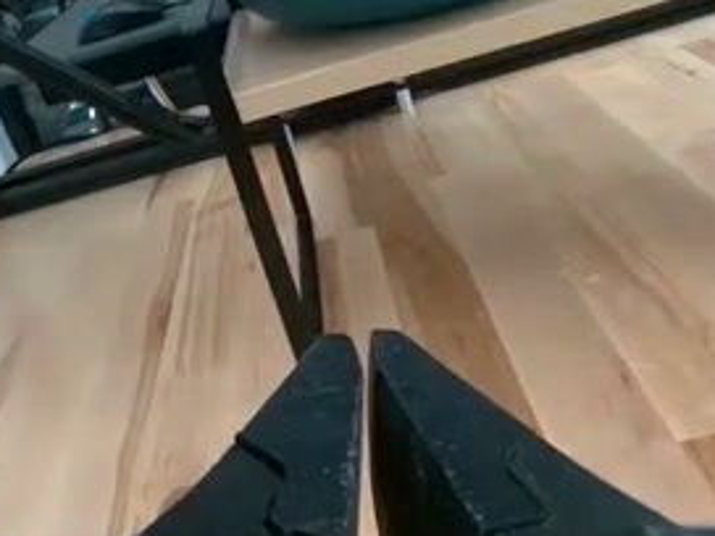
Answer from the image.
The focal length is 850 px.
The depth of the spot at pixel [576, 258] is 454 mm.
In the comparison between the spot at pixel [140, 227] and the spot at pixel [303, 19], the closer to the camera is the spot at pixel [303, 19].
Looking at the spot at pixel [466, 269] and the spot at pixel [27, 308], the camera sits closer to the spot at pixel [466, 269].
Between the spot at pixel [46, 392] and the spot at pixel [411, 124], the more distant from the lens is the spot at pixel [411, 124].
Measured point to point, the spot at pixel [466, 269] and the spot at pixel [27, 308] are 303 mm apart.
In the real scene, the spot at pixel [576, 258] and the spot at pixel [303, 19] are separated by 192 mm, point to point.
